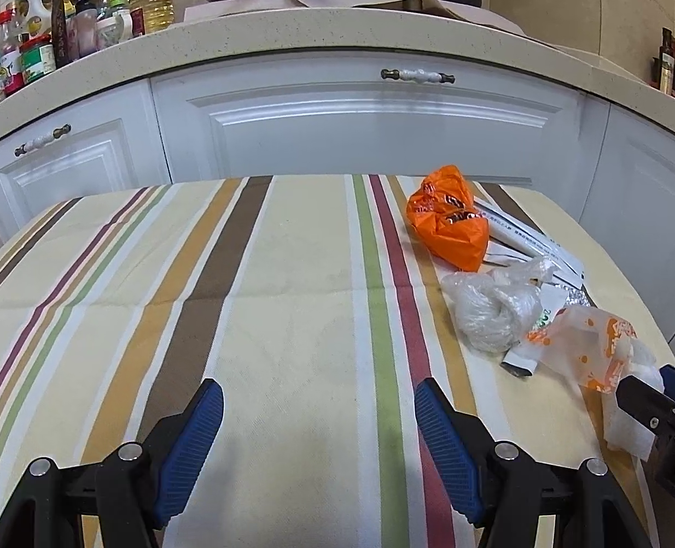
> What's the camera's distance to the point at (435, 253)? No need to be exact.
27 cm
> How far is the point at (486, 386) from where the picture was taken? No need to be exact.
17 cm
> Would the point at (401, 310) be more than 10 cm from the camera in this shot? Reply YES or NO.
YES
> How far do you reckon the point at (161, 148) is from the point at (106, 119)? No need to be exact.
10 cm
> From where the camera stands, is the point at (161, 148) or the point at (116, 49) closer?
the point at (116, 49)
